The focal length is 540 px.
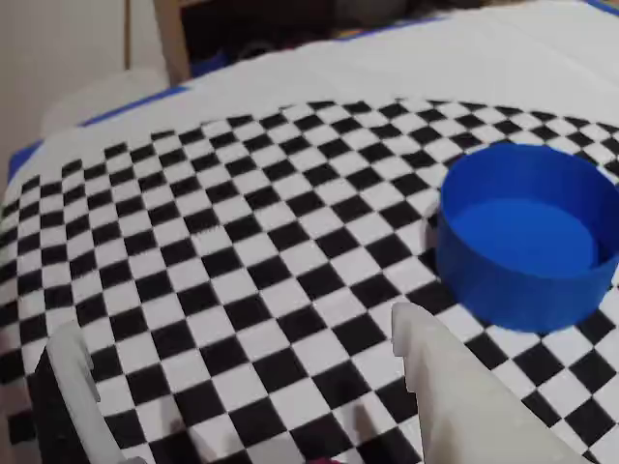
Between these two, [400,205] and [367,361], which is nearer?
[367,361]

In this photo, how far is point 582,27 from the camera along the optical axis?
1.744 feet

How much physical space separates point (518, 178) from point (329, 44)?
279 millimetres

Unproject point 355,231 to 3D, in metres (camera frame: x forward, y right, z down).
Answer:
(0.295, 0.004, 0.002)

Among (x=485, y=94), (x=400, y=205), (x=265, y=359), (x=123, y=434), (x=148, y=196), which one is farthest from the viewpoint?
(x=485, y=94)

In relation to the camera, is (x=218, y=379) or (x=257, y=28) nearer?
(x=218, y=379)

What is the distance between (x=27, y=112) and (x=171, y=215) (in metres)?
0.994

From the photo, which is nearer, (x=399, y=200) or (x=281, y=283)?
(x=281, y=283)

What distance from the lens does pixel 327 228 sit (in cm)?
29.9

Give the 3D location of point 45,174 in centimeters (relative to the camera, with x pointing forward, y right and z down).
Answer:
(36.8, -24.8, -4.4)

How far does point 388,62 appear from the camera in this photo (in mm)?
457

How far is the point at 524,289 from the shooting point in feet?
0.709

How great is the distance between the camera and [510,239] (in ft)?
0.923

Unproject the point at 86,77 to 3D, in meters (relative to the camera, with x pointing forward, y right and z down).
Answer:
(1.036, -0.602, -0.345)

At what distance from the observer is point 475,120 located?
0.375m

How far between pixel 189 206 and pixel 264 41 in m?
0.854

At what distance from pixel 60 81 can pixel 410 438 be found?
3.757ft

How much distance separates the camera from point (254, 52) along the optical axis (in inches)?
42.32

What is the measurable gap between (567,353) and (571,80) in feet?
0.962

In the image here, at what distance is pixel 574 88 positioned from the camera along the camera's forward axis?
413 mm

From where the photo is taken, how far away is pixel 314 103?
406 mm

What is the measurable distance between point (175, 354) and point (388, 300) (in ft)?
0.354

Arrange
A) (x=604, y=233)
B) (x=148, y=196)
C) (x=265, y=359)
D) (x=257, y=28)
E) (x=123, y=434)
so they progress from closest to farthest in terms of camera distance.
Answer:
(x=123, y=434)
(x=265, y=359)
(x=604, y=233)
(x=148, y=196)
(x=257, y=28)
